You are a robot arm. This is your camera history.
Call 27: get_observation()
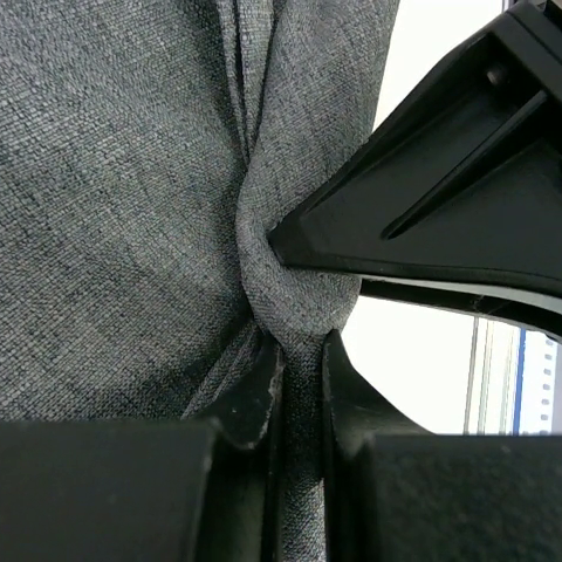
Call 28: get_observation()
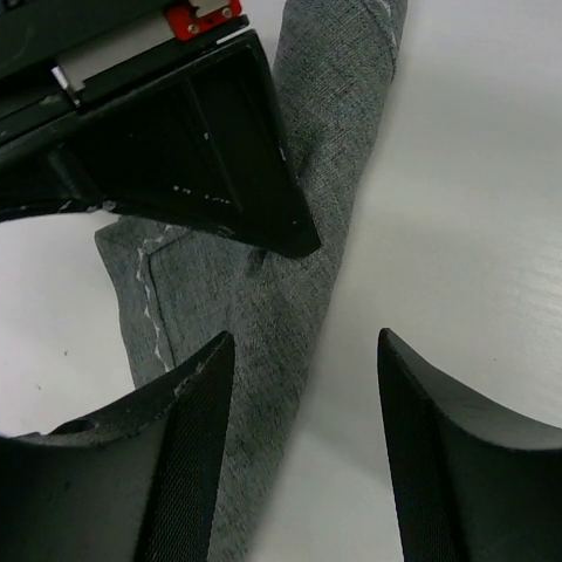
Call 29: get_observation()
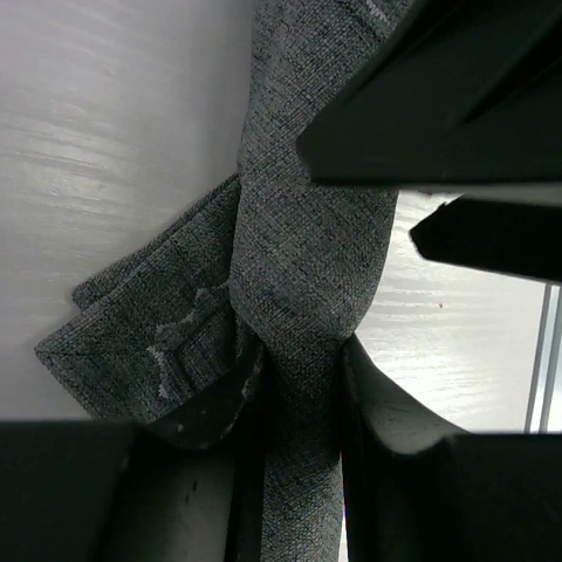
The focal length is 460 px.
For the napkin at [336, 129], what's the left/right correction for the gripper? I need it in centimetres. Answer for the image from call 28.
Right 1.3 cm
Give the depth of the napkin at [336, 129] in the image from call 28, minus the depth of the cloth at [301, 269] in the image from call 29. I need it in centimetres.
5.8 cm
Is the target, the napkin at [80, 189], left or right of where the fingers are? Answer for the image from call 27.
Left
